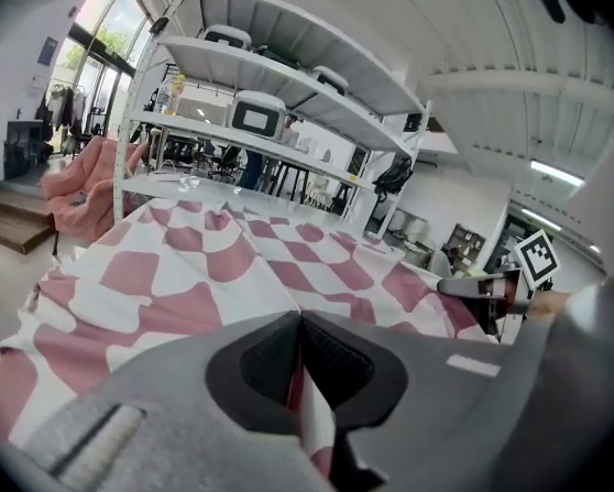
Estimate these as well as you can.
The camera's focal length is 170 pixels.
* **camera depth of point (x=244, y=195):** 117.6 centimeters
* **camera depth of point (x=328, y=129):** 140.8 centimeters
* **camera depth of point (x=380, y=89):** 101.3 centimeters
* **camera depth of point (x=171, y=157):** 137.7 centimeters
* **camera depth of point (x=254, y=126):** 72.5 centimeters
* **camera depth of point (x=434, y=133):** 327.6 centimeters
